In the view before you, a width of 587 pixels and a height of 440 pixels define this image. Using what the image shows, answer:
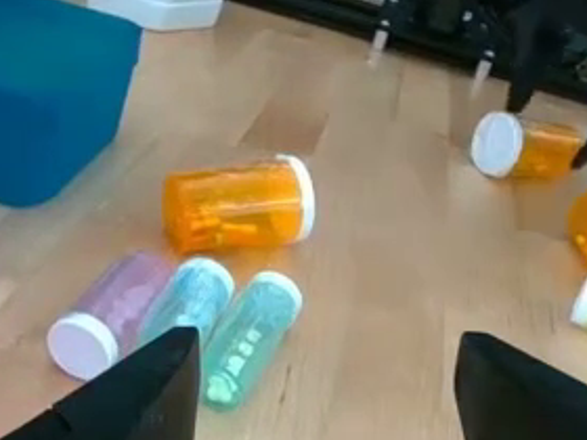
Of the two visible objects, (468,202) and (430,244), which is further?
(468,202)

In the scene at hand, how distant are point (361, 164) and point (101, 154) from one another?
0.176 meters

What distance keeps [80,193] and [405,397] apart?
20.1 cm

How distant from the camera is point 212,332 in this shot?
0.277m

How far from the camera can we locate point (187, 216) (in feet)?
1.071

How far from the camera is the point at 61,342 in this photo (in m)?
0.254

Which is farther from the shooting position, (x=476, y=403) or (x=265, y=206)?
(x=265, y=206)

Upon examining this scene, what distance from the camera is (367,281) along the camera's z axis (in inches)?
14.15

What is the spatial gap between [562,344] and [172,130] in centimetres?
27.1

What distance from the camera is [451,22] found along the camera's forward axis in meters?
0.697

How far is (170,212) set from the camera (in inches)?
13.24

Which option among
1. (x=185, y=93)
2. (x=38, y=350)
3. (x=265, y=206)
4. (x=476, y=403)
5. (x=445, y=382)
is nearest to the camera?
(x=476, y=403)

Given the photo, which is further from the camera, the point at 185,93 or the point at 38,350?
the point at 185,93

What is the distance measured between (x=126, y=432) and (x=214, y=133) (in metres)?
0.404

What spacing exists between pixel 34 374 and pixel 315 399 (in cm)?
11.3

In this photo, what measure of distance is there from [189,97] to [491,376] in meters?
0.439

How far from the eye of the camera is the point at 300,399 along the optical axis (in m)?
0.279

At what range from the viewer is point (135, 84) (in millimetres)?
499

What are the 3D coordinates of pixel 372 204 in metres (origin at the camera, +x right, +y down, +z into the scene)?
(0.049, -0.010, 0.431)

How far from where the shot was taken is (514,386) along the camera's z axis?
0.084 m

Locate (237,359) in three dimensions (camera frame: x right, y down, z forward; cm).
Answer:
(-2.2, 5.6, 26.8)

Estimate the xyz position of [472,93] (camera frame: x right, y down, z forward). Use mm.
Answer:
(171, -121, 662)

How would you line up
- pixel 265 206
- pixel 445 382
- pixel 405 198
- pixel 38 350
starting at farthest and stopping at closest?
pixel 405 198, pixel 265 206, pixel 445 382, pixel 38 350
